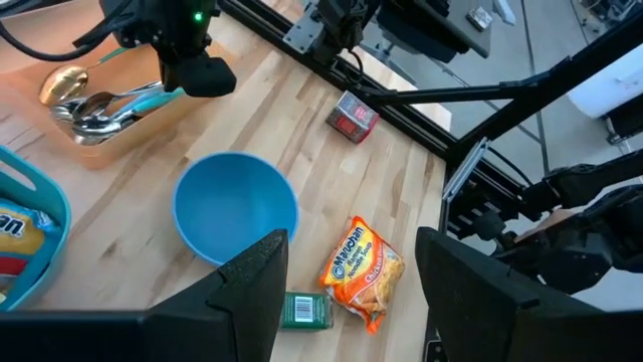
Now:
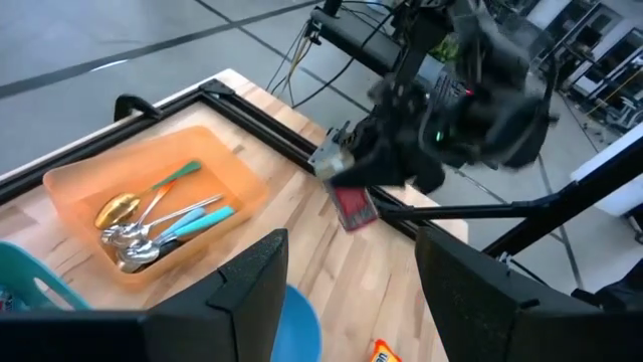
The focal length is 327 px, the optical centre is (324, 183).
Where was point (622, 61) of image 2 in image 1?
out of view
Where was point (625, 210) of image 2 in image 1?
[604, 112]
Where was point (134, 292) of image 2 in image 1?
[97, 168]
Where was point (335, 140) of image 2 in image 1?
[313, 17]
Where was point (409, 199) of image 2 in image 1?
[393, 85]
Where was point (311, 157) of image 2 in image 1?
[287, 35]
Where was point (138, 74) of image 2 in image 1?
out of view
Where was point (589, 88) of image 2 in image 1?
out of view
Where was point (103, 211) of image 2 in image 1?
[47, 86]
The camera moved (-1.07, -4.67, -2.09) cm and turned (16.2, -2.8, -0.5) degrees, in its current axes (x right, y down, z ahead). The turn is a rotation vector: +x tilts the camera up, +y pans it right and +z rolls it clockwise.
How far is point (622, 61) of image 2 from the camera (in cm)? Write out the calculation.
Same point in image 1: out of view, so can't triangulate
Depth by eye ≈ 485.2 cm
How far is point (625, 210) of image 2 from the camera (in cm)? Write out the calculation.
Same point in image 1: (604, 112)
Lens distortion: small
Without the rotation = (604, 112) rotated by (-16.2, 2.8, 0.5) degrees = (627, 207)
Shift in y = 207 - 210 = -3 px, too small to triangulate
Depth by eye ≈ 386.2 cm
